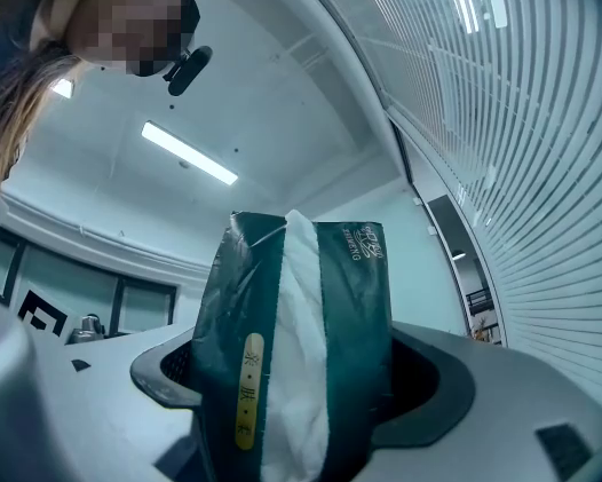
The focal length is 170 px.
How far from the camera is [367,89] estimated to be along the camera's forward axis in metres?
1.071

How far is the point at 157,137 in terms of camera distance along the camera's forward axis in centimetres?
129.2

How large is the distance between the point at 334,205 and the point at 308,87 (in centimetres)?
163.2

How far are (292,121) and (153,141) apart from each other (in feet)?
5.717

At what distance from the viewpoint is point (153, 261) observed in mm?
2004

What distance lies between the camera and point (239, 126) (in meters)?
1.978

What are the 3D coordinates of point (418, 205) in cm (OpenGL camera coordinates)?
(119.9, 34.8, -155.9)

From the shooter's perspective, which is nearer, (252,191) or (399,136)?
(399,136)

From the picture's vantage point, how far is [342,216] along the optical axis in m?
2.148

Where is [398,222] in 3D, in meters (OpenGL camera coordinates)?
(1.009, 0.180, -1.649)

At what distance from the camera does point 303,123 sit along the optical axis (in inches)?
83.40

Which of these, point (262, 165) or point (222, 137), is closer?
point (222, 137)

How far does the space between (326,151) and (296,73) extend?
130.0cm

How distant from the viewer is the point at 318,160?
2.775m

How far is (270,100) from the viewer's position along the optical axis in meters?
1.754

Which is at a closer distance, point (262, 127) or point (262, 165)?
point (262, 127)

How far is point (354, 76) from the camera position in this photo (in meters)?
1.158

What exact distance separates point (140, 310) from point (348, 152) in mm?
4166

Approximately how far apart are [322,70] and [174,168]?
2501mm

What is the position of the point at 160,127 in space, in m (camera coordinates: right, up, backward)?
(-1.425, 1.141, -1.242)

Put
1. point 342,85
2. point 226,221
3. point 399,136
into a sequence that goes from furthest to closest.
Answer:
point 226,221 > point 342,85 > point 399,136

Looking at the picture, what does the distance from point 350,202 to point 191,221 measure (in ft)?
8.673

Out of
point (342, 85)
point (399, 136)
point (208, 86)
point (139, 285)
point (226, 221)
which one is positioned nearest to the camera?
point (399, 136)
